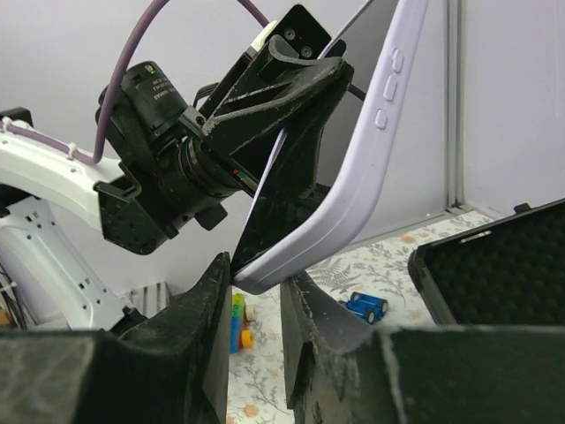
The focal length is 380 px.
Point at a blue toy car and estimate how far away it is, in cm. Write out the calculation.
Position in the image: (369, 306)
Edge pixels: (351, 294), (383, 316)
Size in pixels = √((383 − 351)² + (316 − 294)²) = 39 px
Actual size ≈ 6.2 cm
Distance from the camera = focal length × actual size / size in pixels = 380 × 6.2 / 39 = 60.4 cm
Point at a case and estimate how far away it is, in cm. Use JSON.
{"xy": [532, 269], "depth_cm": 46.5}
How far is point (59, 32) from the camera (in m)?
0.637
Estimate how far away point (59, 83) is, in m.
0.666
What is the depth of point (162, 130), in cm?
28.3
